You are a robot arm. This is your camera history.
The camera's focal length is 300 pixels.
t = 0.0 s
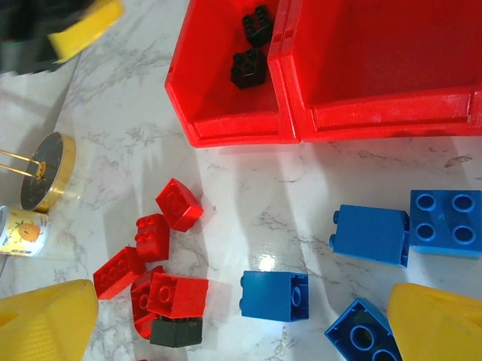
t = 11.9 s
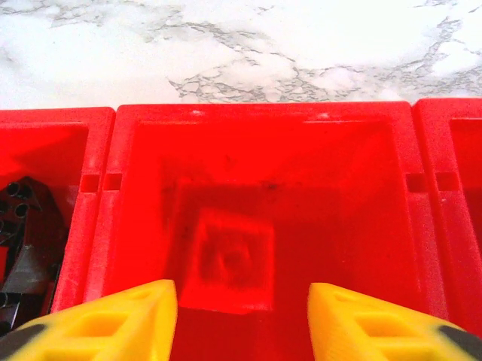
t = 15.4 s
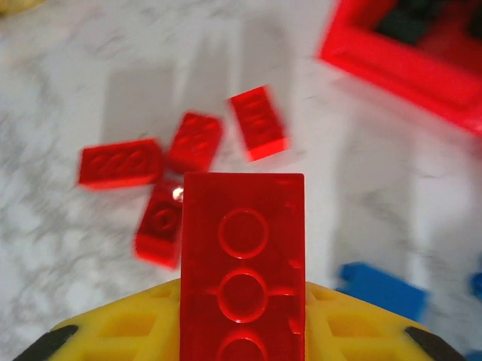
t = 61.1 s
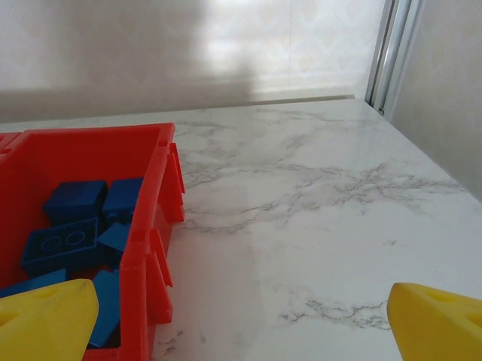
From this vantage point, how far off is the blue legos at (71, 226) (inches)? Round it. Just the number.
9
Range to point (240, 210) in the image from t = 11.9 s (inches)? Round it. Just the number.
7
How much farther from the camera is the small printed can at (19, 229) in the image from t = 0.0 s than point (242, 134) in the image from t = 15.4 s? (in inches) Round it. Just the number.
10
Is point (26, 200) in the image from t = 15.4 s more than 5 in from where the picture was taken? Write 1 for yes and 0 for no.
1
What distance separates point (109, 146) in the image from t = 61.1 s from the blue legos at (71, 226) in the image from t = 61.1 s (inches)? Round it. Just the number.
3
